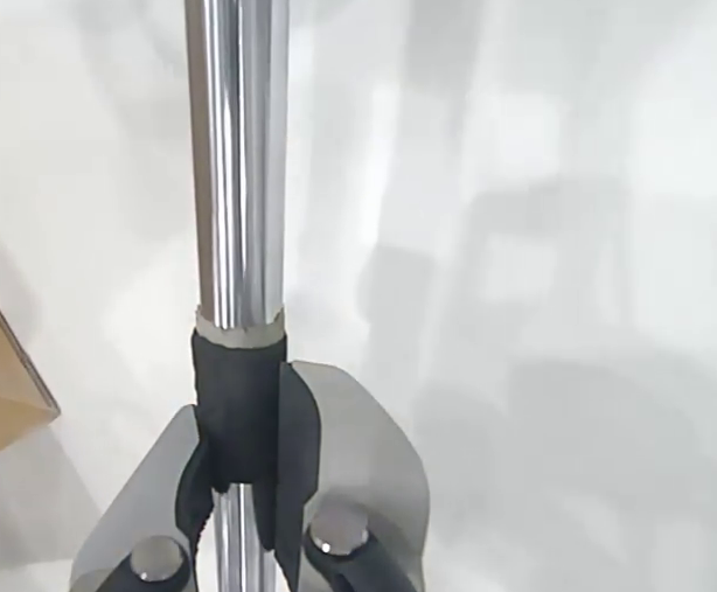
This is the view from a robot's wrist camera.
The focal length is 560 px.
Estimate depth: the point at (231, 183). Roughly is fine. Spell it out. Ninety millimetres
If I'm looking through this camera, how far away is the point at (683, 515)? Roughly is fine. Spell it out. One hundred forty-three millimetres
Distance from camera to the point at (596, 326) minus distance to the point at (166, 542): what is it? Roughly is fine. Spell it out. Sixty-five millimetres
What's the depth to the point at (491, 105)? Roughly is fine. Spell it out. One hundred forty millimetres
